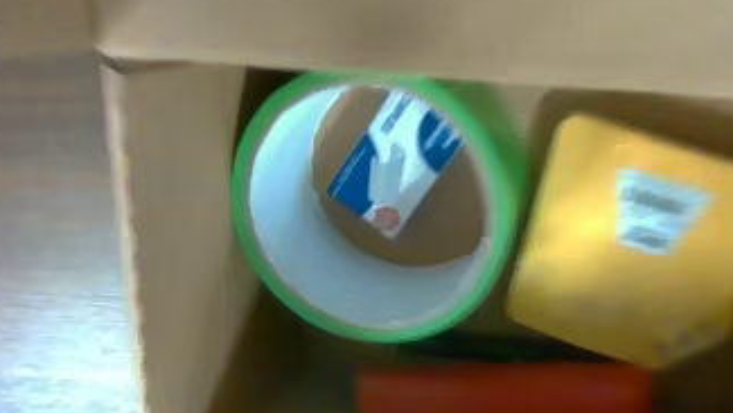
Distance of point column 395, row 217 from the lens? 0.265 m
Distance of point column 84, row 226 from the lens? 0.329 m
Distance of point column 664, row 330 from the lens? 0.246 m
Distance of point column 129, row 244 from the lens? 0.198 m
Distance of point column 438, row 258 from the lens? 0.272 m
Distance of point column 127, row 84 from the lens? 0.188 m
